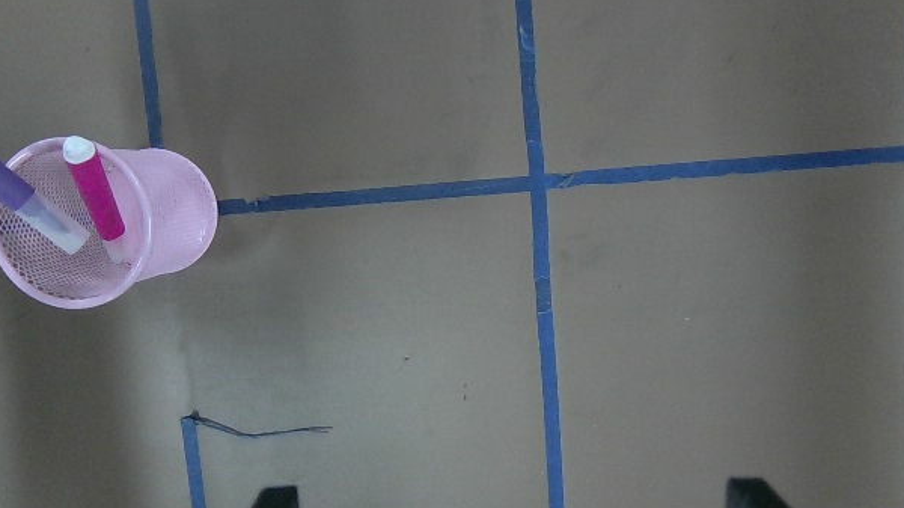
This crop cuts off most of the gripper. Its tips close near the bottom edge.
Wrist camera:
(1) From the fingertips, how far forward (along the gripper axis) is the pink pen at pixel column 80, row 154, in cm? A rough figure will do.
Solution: The fingertips would draw level with the pink pen at pixel column 80, row 154 after a forward move of 20 cm.
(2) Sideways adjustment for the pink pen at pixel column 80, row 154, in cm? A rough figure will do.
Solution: The horizontal offset in the image from the tool tip to the pink pen at pixel column 80, row 154 is 20 cm to the left.
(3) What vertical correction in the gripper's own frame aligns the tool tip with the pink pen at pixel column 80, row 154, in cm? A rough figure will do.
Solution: The up/down offset of the pink pen at pixel column 80, row 154 from the tool axis, in the gripper's own frame, is 8 cm up.
